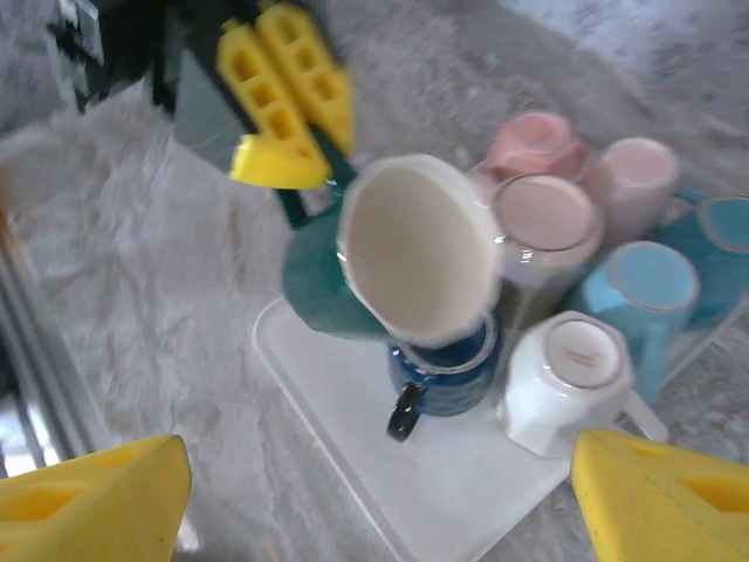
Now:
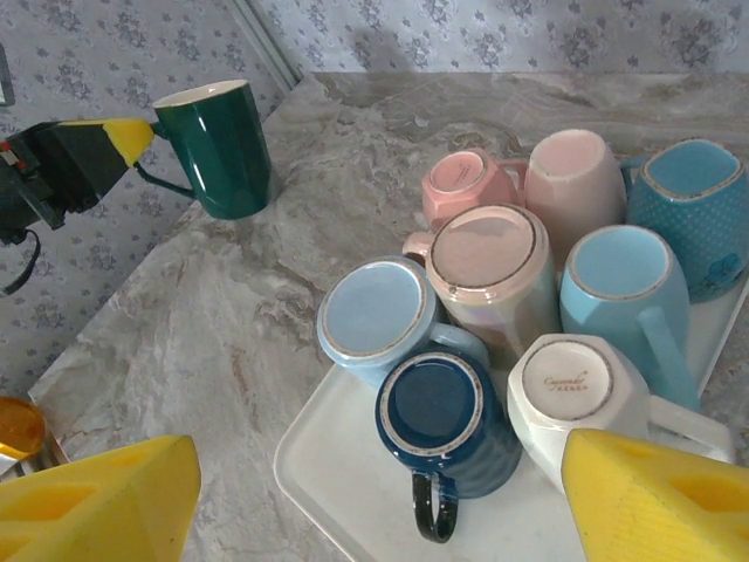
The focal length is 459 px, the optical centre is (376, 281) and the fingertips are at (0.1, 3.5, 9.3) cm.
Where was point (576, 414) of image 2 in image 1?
[580, 383]
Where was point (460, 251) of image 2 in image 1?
[522, 207]
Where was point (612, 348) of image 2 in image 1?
[625, 344]
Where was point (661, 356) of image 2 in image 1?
[648, 362]
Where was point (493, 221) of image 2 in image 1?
[561, 195]
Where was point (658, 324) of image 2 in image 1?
[659, 338]
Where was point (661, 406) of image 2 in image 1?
[635, 400]
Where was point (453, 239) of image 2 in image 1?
[520, 194]
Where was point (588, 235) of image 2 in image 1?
[634, 242]
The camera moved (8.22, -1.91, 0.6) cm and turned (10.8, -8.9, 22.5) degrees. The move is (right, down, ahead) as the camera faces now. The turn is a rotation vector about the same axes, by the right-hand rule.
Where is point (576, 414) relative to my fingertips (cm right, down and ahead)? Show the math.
Same point in image 1: (580, 383)
Lens distortion: small
Without the rotation = (580, 383) rotated by (-10.8, 8.9, -22.5) degrees = (730, 375)
Disparity in x = 730 - 576 = 154 px
Pixels from centre = 730 - 376 = 354 px
Depth = (focal length * move right - pixels from centre * move ahead) / disparity = (459 * 8.22 - 354 * 0.6) / 154 = (3772.98 - 212.4) / 154 = 3560.58 / 154 = 23.1 cm
Right of the camera = (x - centre x) * depth / focal length = (576 - 376) * 23.1 / 459 = 10.1 cm
Down from the camera = (y - centre y) * depth / focal length = (414 - 281) * 23.1 / 459 = 6.7 cm
Offset = (right, down, depth) - fingertips = (10.1, 6.7, 23.1) - (0.1, 3.5, 9.3) = (10.0, 3.2, 13.8) cm
Between the fingers? no
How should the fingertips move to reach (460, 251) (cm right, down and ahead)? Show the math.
Same point in image 1: (522, 207)
Lens distortion: small
Without the rotation = (522, 207) rotated by (-10.8, 8.9, -22.5) degrees = (574, 224)
Disparity in x = 574 - 460 = 114 px
Pixels from centre = 574 - 376 = 198 px
Depth = (focal length * move right - pixels from centre * move ahead) / disparity = (459 * 8.22 - 198 * 0.6) / 114 = (3772.98 - 118.8) / 114 = 3654.18 / 114 = 32.1 cm
Right of the camera = (x - centre x) * depth / focal length = (460 - 376) * 32.1 / 459 = 5.9 cm
Down from the camera = (y - centre y) * depth / focal length = (251 - 281) * 32.1 / 459 = -2.1 cm
Offset = (right, down, depth) - fingertips = (5.9, -2.1, 32.1) - (0.1, 3.5, 9.3) = (5.8, -5.6, 22.8) cm
Between the fingers? no
